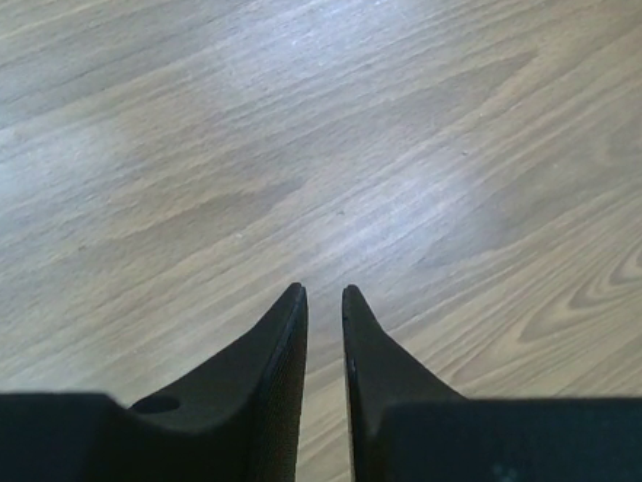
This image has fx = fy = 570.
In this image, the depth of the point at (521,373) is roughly 30.7 centimetres.
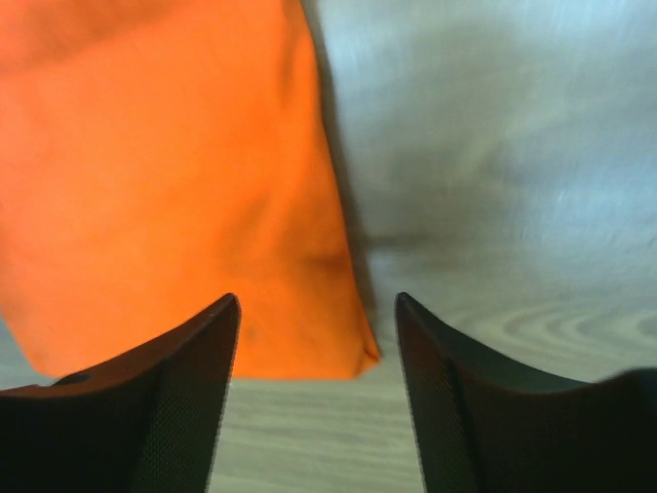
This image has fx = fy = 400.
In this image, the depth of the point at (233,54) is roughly 14.9 centimetres.
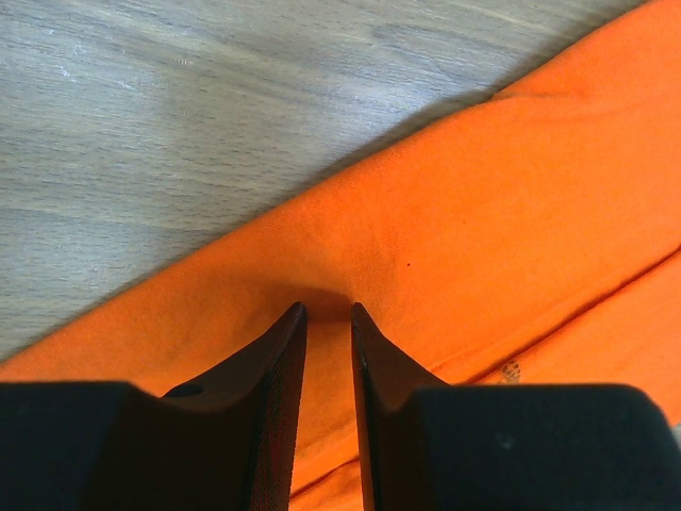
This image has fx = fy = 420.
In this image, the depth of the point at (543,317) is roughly 17.9 centimetres.
